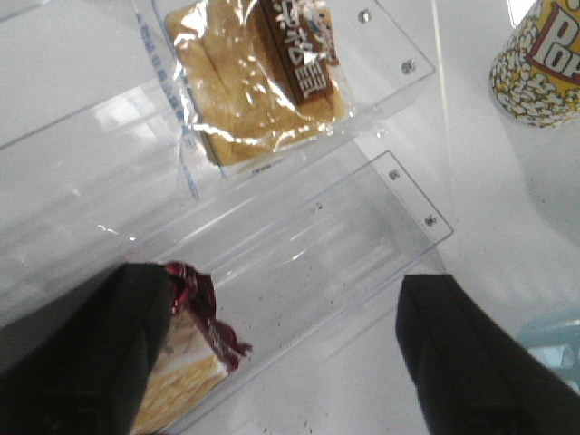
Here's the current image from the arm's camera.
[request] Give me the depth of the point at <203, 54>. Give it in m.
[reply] approx. 0.203 m
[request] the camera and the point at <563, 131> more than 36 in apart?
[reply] no
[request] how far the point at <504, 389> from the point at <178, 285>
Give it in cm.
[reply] approx. 15.8 cm
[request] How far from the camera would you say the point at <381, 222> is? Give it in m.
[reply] approx. 0.361 m
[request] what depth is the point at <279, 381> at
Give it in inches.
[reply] approx. 12.2 in
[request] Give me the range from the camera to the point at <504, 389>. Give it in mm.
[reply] approx. 72 mm
